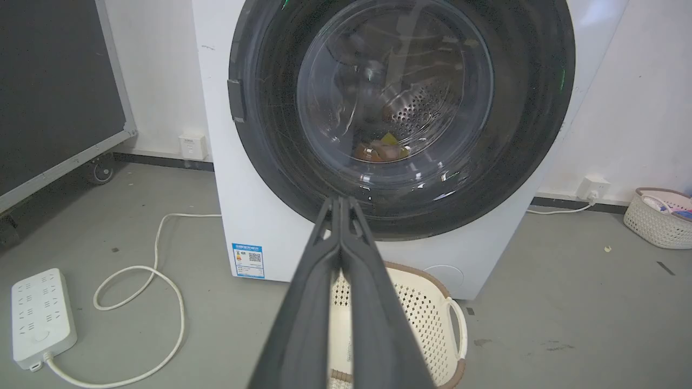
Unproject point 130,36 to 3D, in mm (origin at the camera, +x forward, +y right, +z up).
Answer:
(884, -750, 534)

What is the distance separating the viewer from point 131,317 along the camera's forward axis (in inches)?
22.58

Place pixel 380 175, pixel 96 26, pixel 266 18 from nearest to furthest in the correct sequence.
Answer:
pixel 266 18 → pixel 380 175 → pixel 96 26

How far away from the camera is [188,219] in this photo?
2.856 ft

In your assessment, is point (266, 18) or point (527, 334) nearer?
point (266, 18)

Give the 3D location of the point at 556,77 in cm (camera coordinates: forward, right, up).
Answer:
(34.9, 29.0, 15.2)

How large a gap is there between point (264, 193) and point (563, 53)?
0.52 meters

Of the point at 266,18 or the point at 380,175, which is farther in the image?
the point at 380,175

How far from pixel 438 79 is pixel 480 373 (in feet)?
1.96

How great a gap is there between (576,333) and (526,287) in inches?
5.96

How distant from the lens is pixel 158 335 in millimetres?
547

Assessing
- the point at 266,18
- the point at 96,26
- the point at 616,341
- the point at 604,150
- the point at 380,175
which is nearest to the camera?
the point at 266,18

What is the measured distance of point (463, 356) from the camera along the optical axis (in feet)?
1.34

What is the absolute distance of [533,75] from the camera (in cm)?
36.1

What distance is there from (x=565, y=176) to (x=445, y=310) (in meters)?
0.97

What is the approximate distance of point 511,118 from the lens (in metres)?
0.40

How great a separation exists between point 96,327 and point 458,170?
810 millimetres

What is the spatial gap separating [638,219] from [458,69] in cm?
123.7

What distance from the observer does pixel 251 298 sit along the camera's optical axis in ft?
2.10

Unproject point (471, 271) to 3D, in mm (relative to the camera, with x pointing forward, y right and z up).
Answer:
(606, 293, -192)

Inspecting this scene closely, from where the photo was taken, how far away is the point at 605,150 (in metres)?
1.01

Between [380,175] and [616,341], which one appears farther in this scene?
[616,341]

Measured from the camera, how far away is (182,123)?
104.8 centimetres
